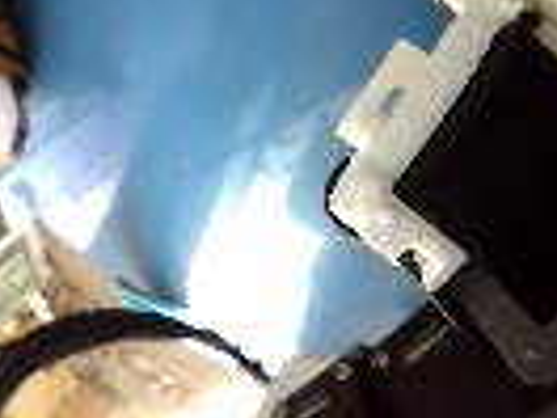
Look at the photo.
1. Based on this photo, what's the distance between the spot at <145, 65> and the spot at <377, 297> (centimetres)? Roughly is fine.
Around 12 cm.
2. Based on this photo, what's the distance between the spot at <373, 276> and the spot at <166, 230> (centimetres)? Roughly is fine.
Around 10 cm.
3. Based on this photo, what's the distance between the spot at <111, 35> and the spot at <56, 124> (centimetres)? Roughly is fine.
Around 9 cm.
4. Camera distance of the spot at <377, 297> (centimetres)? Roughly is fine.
Around 13 cm.
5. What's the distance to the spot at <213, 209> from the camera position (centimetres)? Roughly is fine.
Around 13 cm.
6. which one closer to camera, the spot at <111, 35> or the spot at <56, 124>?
The spot at <111, 35>.
